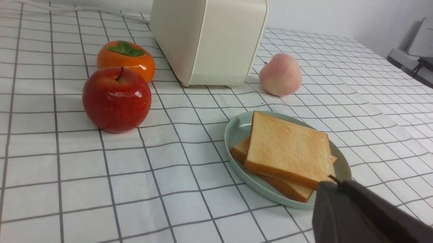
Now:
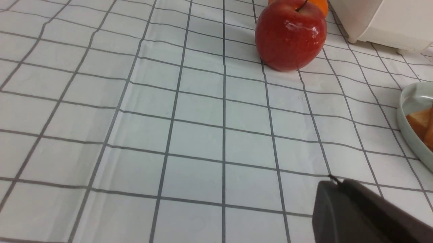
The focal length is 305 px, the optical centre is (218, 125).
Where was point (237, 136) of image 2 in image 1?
[76, 217]
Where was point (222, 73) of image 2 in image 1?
[55, 152]
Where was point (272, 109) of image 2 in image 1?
[112, 177]
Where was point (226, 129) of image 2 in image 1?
[64, 214]
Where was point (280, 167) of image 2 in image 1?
[123, 235]
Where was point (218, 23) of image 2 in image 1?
[47, 96]
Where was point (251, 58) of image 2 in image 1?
[87, 127]
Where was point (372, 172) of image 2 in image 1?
[208, 208]
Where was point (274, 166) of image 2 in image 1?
[116, 237]
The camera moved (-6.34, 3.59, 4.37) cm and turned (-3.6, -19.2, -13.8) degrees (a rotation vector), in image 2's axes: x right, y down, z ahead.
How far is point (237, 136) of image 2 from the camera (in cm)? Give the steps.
In image 1: (76, 217)
Lens distortion: small
With the camera's turn undone = (76, 217) rotated by (3.6, 19.2, 13.8) degrees = (174, 168)
Parallax in x = 174 - 237 = -63 px
Pixels from centre = 174 - 218 = -44 px
Depth = (focal length * move right - pixels from centre * move ahead) / parallax = (305 * (-6.34) - (-44) * 4.37) / (-63) = (-1933.7 - (-192.28)) / (-63) = -1741.42 / (-63) = 27.6 cm
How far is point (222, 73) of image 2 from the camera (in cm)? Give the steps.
In image 1: (55, 152)
Lens distortion: small
With the camera's turn undone = (55, 152) rotated by (3.6, 19.2, 13.8) degrees = (170, 107)
Parallax in x = 170 - 222 = -52 px
Pixels from centre = 170 - 218 = -48 px
Depth = (focal length * move right - pixels from centre * move ahead) / parallax = (305 * (-6.34) - (-48) * 4.37) / (-52) = (-1933.7 - (-209.76)) / (-52) = -1723.94 / (-52) = 33.2 cm
